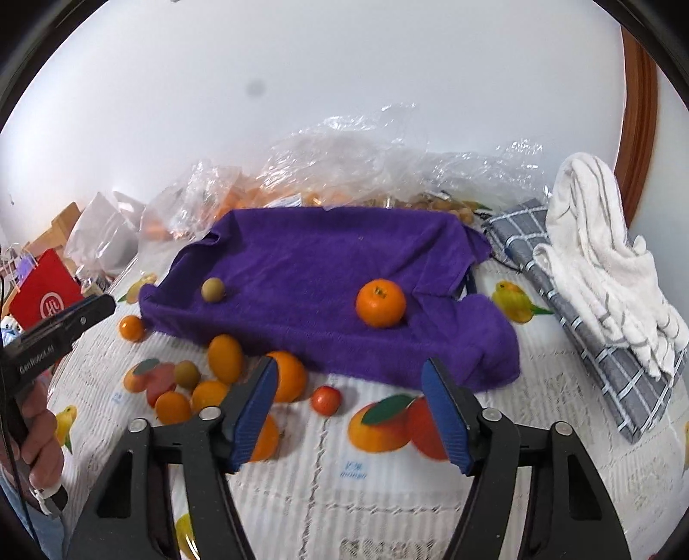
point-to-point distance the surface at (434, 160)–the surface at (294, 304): 24.2 centimeters.
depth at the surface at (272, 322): 24.4 centimeters.
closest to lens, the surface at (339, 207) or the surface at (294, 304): The surface at (294, 304).
